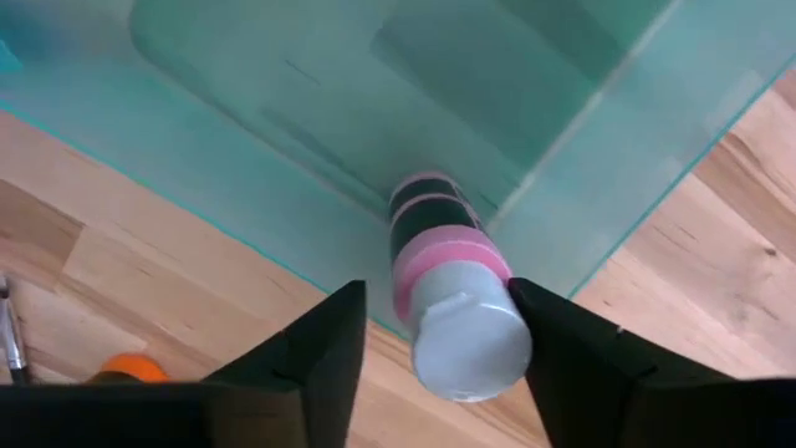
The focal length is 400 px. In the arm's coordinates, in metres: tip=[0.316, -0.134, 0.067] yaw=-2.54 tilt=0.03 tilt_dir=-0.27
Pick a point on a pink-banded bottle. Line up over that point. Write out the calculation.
Pink-banded bottle: at (449, 299)
Going straight down, the gripper lands at: (444, 291)
Offset right in the image: about -0.002 m
Offset up in the image: about 0.012 m
Image right, in the arm's axes = (cos(yaw), sin(yaw)) = (cos(-2.54), sin(-2.54)) = (-0.824, -0.566)
Image up, in the arm's axes = (-sin(yaw), cos(yaw)) = (0.566, -0.824)
Move = offset right * image right + offset up * image up = -0.002 * (-0.824, -0.566) + 0.012 * (0.566, -0.824) = (0.008, -0.009) m
New position = tip + move = (0.316, -0.134) + (0.008, -0.009) = (0.324, -0.143) m
Distance to move = sqrt(0.008^2 + (-0.009)^2) = 0.012 m
Lined up already (within 0.02 m)? 0.012 < 0.02, so yes
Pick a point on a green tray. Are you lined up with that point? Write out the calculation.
Green tray: at (249, 112)
Going straight down, the gripper lands at: (444, 291)
Offset right in the image: about -0.076 m
Offset up in the image: about 0.041 m
Image right, in the arm's axes = (cos(yaw), sin(yaw)) = (cos(-2.54), sin(-2.54)) = (-0.824, -0.566)
Image up, in the arm's axes = (-sin(yaw), cos(yaw)) = (0.566, -0.824)
Move = offset right * image right + offset up * image up = -0.076 * (-0.824, -0.566) + 0.041 * (0.566, -0.824) = (0.086, 0.009) m
New position = tip + move = (0.316, -0.134) + (0.086, 0.009) = (0.402, -0.125) m
Distance to move = sqrt(0.086^2 + 0.009^2) = 0.086 m
Lined up (within 0.02 m)? 0.086 >= 0.02, so no
